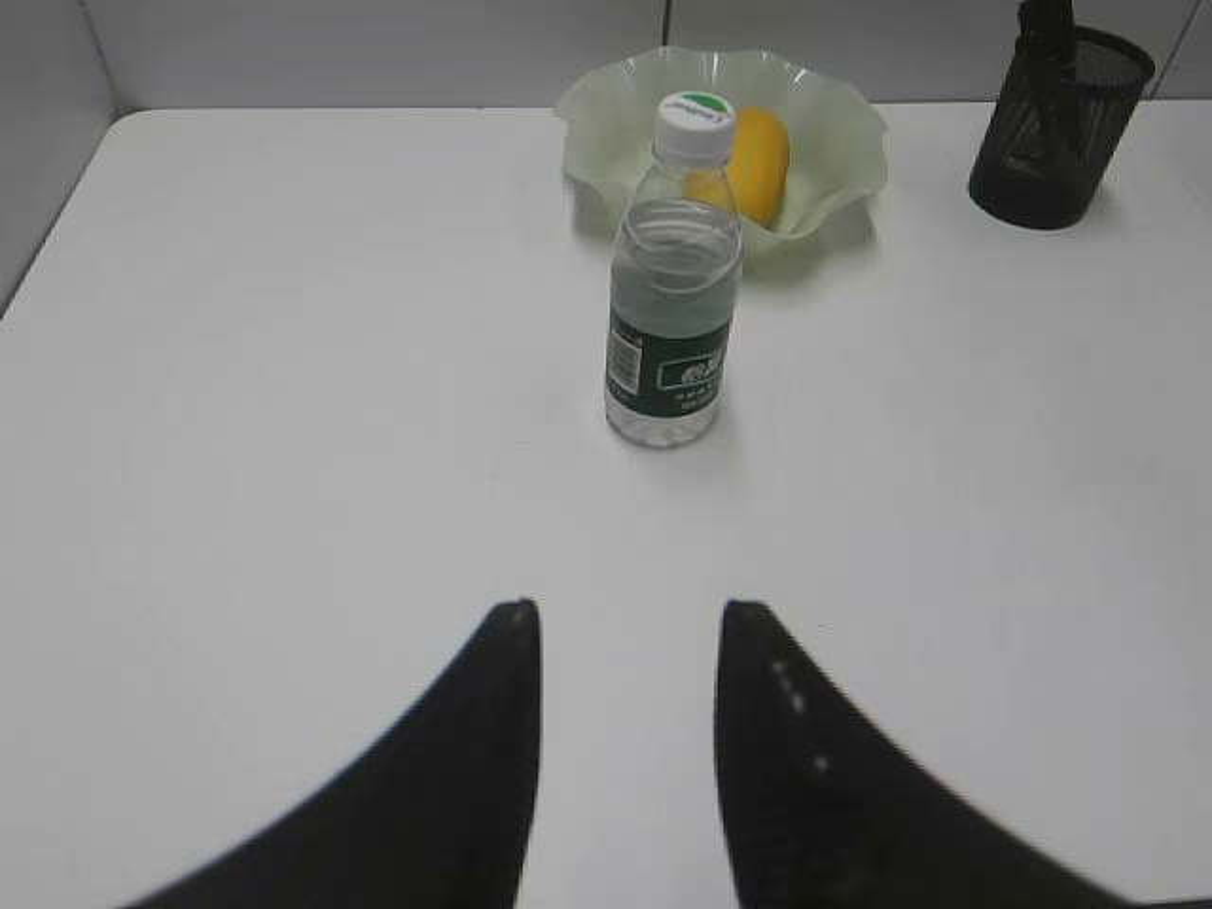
### Tell me how wide the bottle is.
I'd say 5.4 centimetres.

### Which has the larger depth value, the pen holder or the bottle?
Farther: the pen holder

### Give the 3D distance separating the pen holder at [1057, 124] and the bottle at [675, 273].
Estimated: 31.7 centimetres.

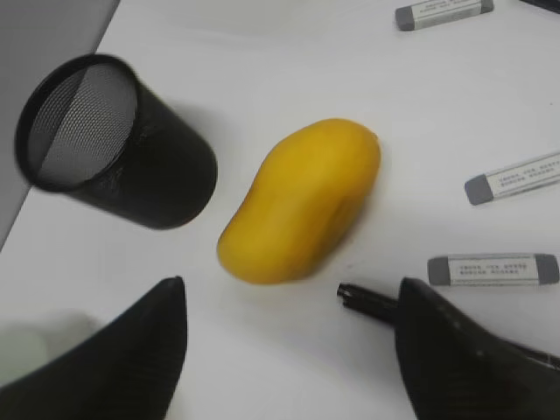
### Tell me how wide the smooth yellow-orange mango is.
I'd say 6.1 centimetres.

### Give the 3D distance separating the grey eraser at [477, 188] and the smooth yellow-orange mango at [311, 185].
Estimated: 9.8 centimetres.

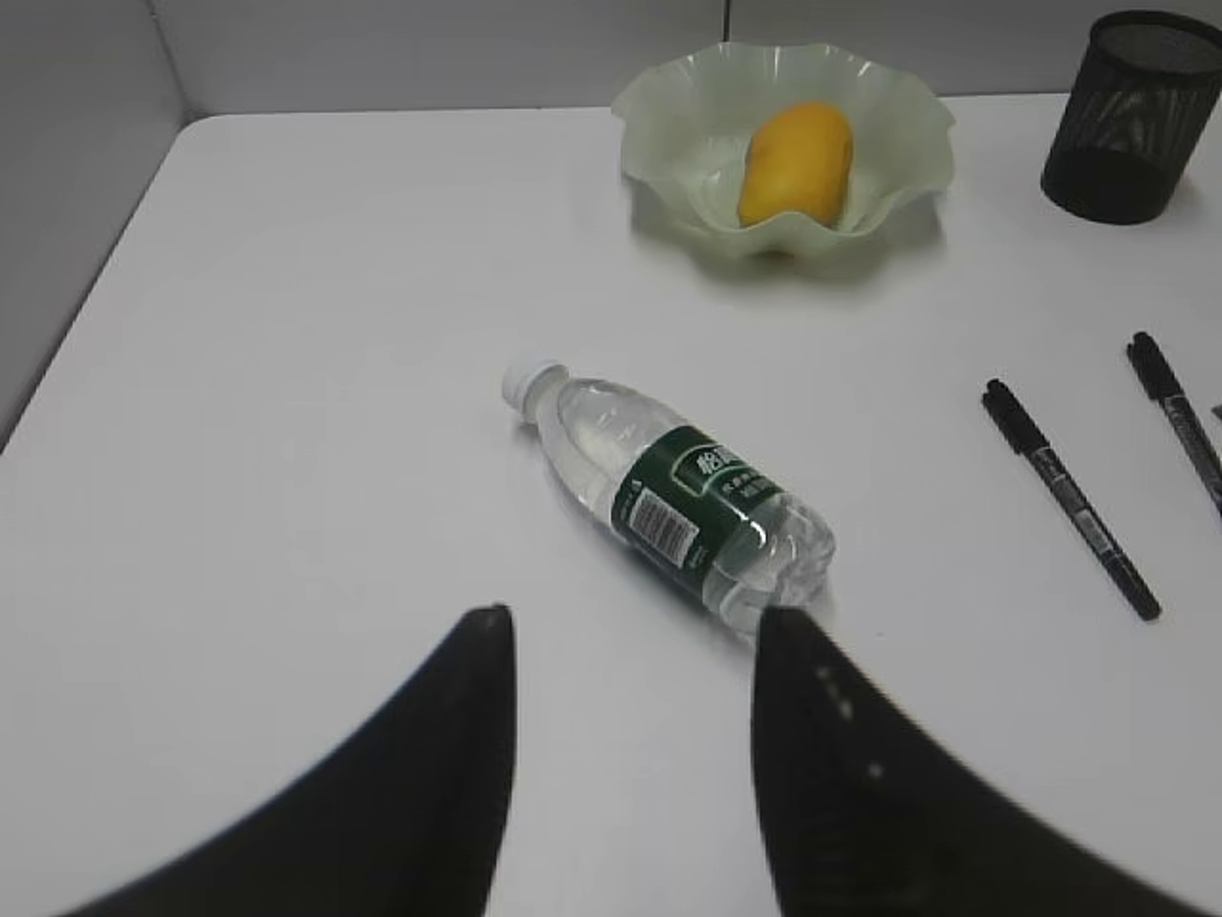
### Give the 3D distance separating the bottle at [736, 539] and the smooth yellow-orange mango at [799, 157].
Estimated: 28.7 centimetres.

